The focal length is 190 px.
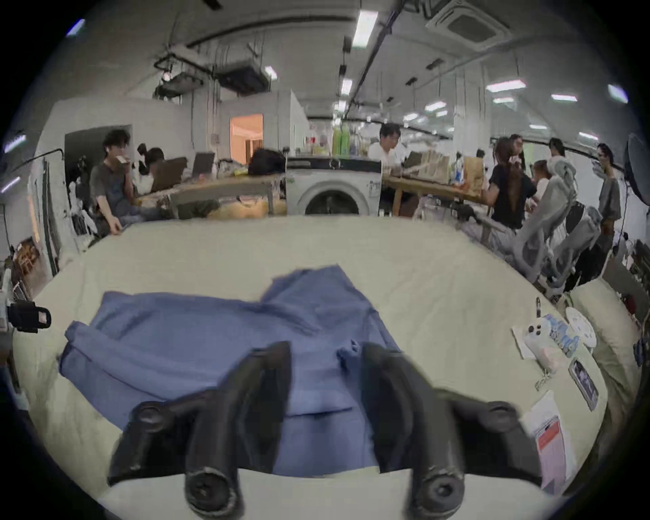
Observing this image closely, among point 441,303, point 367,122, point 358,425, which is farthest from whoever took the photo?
point 367,122

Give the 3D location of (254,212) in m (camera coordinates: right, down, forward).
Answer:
(-0.535, -0.359, 1.366)

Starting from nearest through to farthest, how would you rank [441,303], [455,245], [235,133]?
[441,303] < [455,245] < [235,133]

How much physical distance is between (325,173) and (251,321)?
990 millimetres

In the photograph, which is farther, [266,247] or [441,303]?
[266,247]

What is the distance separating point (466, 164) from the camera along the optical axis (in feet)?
3.297

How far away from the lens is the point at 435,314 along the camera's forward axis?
0.311 metres

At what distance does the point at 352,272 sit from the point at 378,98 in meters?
8.823

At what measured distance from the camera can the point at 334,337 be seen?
0.251 m

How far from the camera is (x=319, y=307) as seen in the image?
0.292m

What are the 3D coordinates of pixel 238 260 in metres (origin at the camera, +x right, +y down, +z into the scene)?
(-0.229, 0.000, 0.478)

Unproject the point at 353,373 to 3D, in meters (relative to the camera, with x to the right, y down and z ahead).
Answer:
(0.035, 0.138, 0.207)

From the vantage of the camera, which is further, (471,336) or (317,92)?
(317,92)

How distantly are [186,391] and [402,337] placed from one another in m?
0.318

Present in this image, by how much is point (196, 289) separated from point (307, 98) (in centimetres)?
833.9

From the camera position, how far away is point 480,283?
396mm

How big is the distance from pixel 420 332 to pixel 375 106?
883.7 cm

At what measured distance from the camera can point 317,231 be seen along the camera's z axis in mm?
683

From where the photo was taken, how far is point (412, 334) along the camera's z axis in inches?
10.81

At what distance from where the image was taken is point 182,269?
42.1 centimetres

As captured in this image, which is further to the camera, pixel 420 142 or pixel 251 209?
pixel 420 142

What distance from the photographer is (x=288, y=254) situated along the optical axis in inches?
20.25

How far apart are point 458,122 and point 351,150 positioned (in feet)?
20.388
